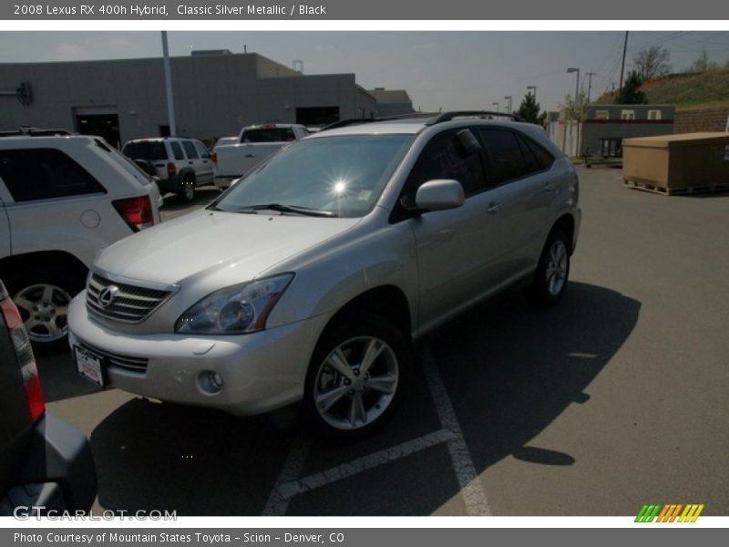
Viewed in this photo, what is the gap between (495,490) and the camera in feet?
9.18

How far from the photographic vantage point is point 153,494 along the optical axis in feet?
9.35

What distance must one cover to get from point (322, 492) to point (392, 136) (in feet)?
8.01

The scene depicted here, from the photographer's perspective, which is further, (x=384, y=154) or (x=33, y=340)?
(x=33, y=340)

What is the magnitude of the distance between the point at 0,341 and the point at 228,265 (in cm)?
117

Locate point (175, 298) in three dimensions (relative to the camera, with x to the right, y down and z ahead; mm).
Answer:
(-943, 125, 2771)

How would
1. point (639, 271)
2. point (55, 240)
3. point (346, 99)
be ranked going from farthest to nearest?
point (346, 99) → point (639, 271) → point (55, 240)

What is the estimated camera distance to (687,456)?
3.02 m

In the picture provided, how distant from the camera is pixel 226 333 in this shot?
8.72 feet

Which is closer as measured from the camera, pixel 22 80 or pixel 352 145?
pixel 352 145

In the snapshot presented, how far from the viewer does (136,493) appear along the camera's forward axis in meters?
2.86

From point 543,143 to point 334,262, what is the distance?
3.36m

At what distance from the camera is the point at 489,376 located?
13.5 feet

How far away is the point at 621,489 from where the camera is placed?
9.07 feet

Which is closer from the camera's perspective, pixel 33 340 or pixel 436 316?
pixel 436 316

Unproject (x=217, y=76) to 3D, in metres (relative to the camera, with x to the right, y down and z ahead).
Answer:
(-10.12, -13.57, 38.22)

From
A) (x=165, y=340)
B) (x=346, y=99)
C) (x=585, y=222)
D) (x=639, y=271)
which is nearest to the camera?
(x=165, y=340)

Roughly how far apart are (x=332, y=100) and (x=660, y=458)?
37.6 metres

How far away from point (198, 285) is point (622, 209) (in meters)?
12.2

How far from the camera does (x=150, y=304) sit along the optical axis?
285 cm

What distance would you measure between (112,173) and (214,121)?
36.1 metres

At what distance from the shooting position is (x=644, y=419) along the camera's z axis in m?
3.42

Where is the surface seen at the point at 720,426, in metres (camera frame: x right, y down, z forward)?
(2.12, 0.91, 3.31)
